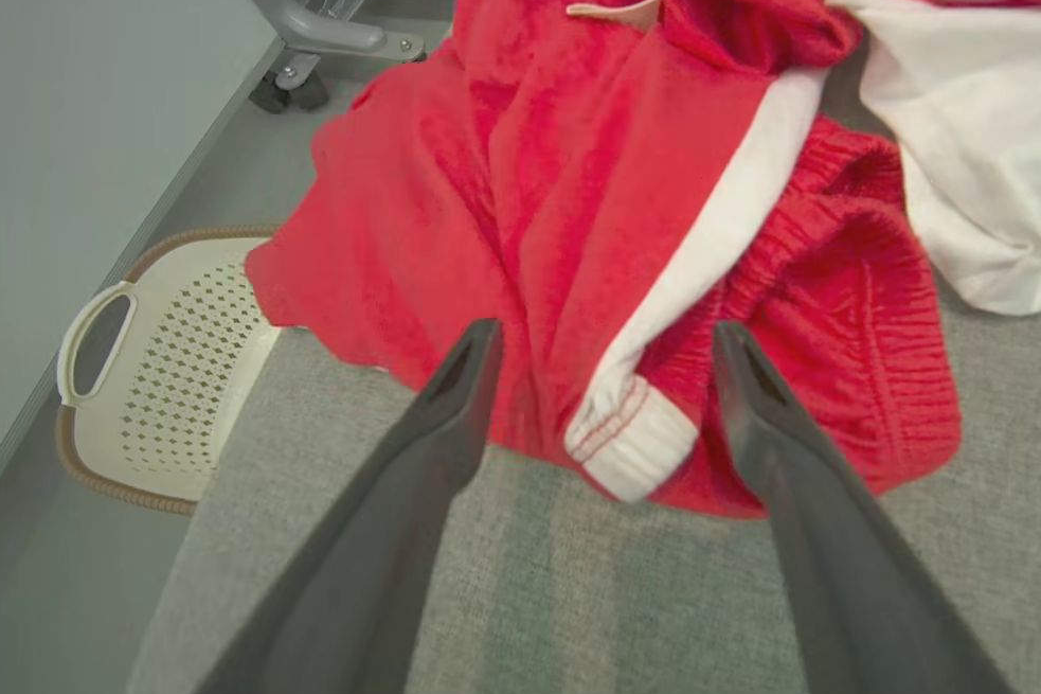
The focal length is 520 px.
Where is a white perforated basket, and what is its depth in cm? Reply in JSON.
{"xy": [169, 370], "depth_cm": 51.4}
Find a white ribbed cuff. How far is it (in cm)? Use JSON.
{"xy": [635, 443], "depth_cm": 9.6}
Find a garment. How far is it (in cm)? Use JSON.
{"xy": [360, 252], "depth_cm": 16.9}
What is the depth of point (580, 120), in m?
0.141
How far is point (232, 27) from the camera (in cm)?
63.2
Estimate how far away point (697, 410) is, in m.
0.105
